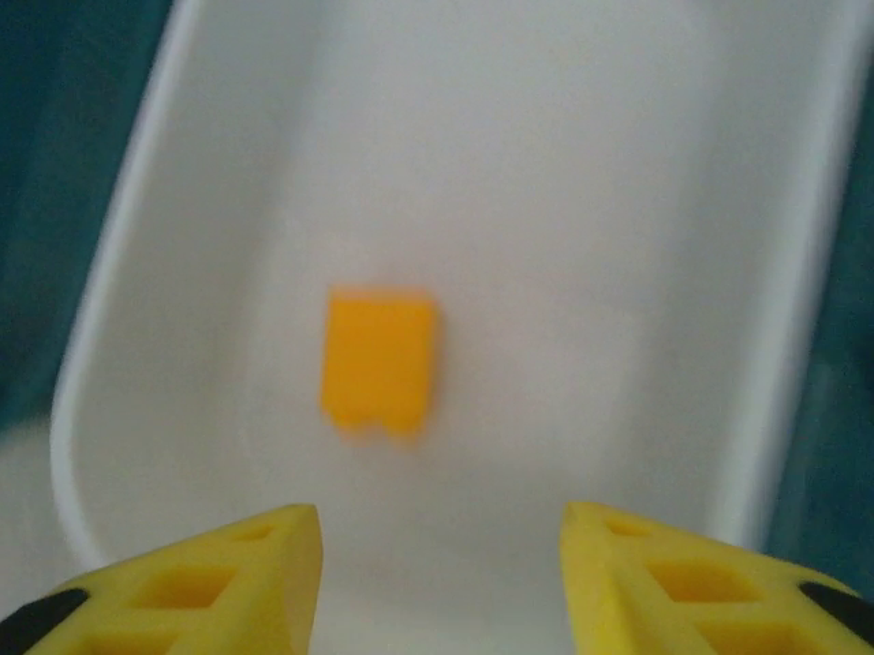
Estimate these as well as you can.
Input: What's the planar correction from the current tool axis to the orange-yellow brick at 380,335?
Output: 0.017 m left / 0.002 m up.
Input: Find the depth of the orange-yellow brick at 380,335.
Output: 0.157 m.
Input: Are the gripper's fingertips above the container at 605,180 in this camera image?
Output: Nope.
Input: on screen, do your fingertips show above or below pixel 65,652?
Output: Above.
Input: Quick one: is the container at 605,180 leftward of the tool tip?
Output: Nope.
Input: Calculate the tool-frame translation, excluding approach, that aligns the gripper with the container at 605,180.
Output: 0.058 m right / 0.037 m up.
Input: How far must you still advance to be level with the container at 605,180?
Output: 0.120 m.
